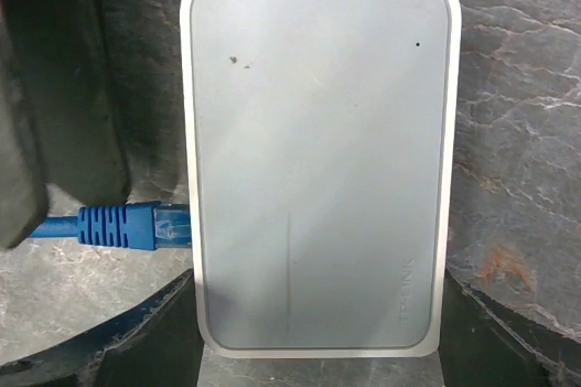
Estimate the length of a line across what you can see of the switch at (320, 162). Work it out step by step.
True size ≈ 6.8 cm
Opposite edges: (187, 162), (451, 162)
Apparent size = 451 − 187 = 264 px
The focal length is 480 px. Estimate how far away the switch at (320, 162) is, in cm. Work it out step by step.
Depth = focal length × true size ÷ apparent size = 480 × 6.8 ÷ 264 = 12.4 cm
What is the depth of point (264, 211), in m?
0.12
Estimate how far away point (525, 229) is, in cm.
15.6
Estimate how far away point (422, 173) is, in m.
0.12
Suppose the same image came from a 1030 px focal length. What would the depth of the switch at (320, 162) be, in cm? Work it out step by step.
Depth = focal length × true size ÷ apparent size = 1030 × 6.8 ÷ 264 = 26.5 cm
